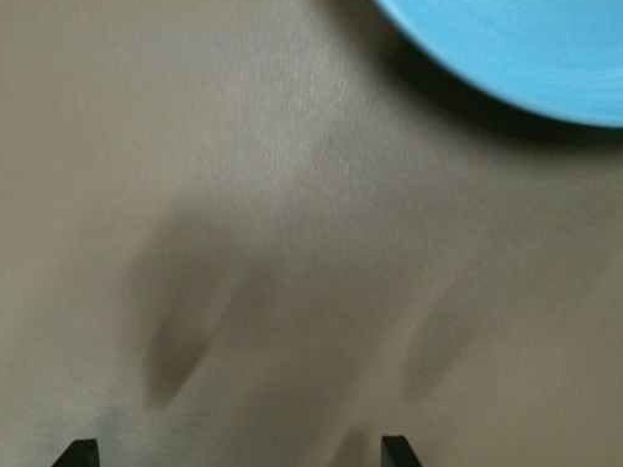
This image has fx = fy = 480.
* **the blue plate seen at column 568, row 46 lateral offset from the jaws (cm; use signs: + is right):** 10.5
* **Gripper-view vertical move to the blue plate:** up
